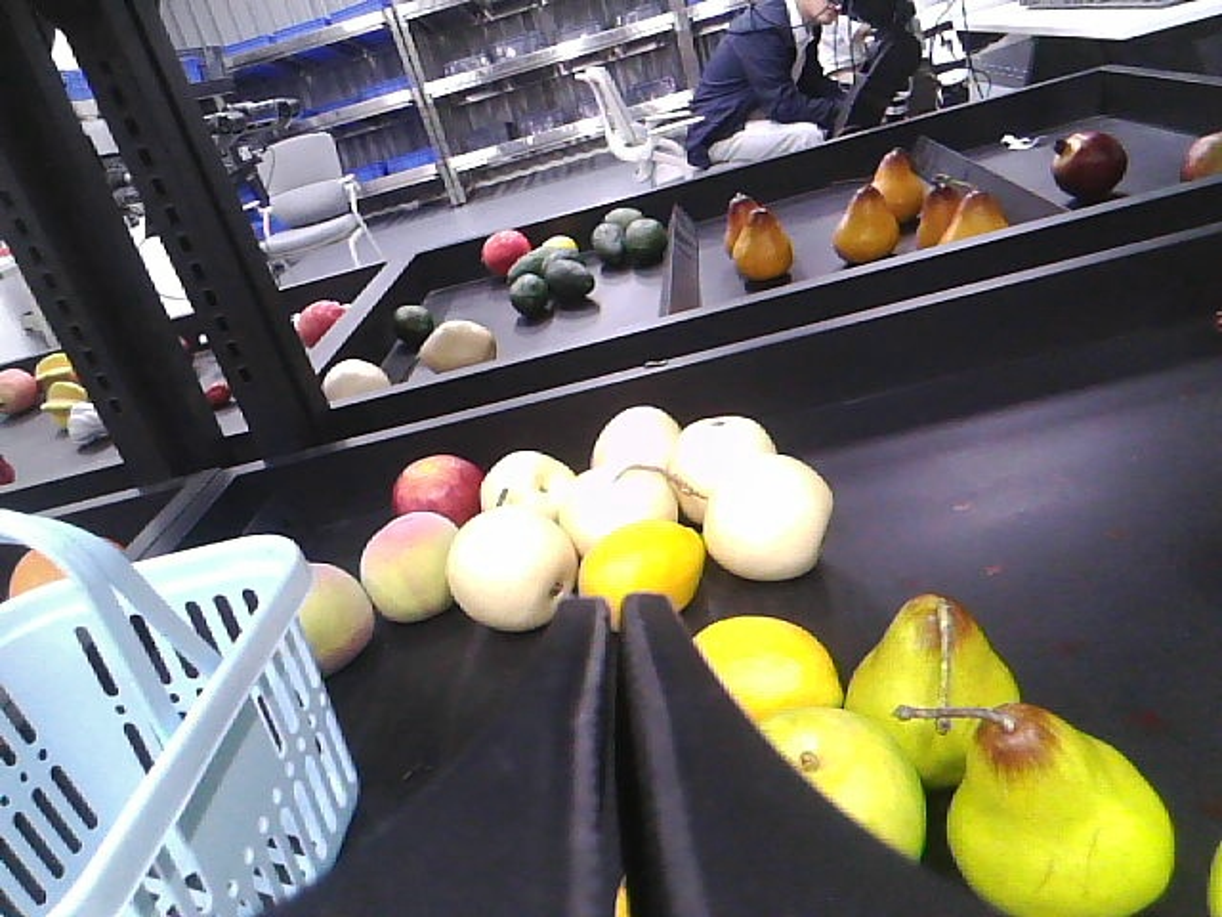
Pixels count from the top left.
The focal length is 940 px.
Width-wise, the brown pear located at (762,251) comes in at 7.3 centimeters.
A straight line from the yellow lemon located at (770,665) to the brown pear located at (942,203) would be 72.4 centimeters long.
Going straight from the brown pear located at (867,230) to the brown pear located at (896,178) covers 13.8 centimeters.
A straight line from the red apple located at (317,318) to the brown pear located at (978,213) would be 91.3 centimeters long.
